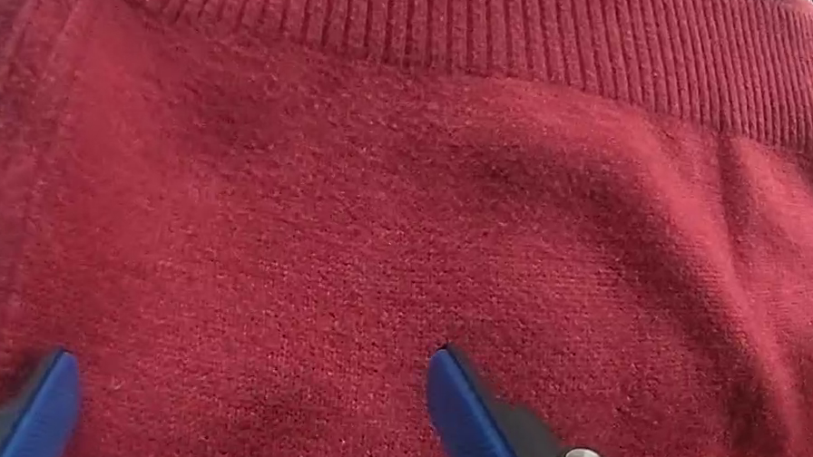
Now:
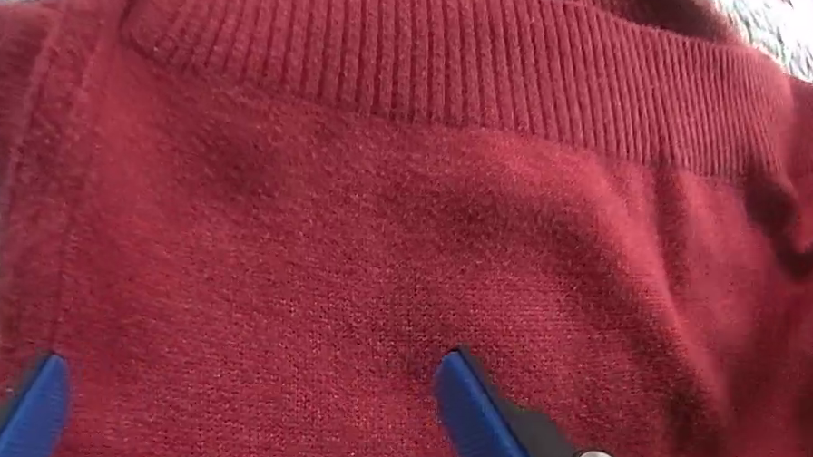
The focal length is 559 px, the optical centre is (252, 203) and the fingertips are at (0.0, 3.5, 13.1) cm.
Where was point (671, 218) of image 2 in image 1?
[732, 188]
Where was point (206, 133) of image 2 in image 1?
[197, 83]
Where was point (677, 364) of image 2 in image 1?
[736, 353]
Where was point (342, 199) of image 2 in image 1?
[347, 152]
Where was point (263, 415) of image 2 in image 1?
[244, 390]
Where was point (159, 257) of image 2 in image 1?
[139, 208]
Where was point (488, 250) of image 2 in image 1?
[514, 212]
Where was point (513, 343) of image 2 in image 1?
[542, 319]
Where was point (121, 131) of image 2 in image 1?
[105, 79]
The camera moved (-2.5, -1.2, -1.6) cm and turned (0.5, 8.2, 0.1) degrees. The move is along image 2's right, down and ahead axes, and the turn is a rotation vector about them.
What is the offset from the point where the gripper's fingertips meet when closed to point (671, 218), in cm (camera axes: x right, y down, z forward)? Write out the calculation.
In image 1: (732, 188)
Lens distortion: too large to triangulate
Estimated depth ~ 19.4 cm
Right of the camera ~ 18.4 cm
Down from the camera ~ 0.7 cm
Offset = (right, down, depth) - fingertips = (18.4, 0.7, 19.4) - (0.0, 3.5, 13.1) = (18.4, -2.8, 6.3) cm
Is that point where the fingertips would close? no
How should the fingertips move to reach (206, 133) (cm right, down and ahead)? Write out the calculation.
In image 1: (197, 83)
Lens distortion: small
Corrected for the turn = (197, 83) rotated by (-0.5, -8.2, -0.1) degrees = (114, 85)
Parallax in x = 114 - 206 = -92 px
Pixels from centre = 114 - 252 = -138 px
Depth = (focal length * move right - pixels from centre * move ahead) / parallax = (559 * (-2.5) - (-138) * (-1.6)) / (-92) = (-1397.5 - 220.8) / (-92) = -1618.3 / (-92) = 17.6 cm
Right of the camera = (x - centre x) * depth / focal length = (206 - 252) * 17.6 / 559 = -1.4 cm
Down from the camera = (y - centre y) * depth / focal length = (133 - 203) * 17.6 / 559 = -2.2 cm
Offset = (right, down, depth) - fingertips = (-1.4, -2.2, 17.6) - (0.0, 3.5, 13.1) = (-1.4, -5.7, 4.5) cm
Is that point where the fingertips would close? no
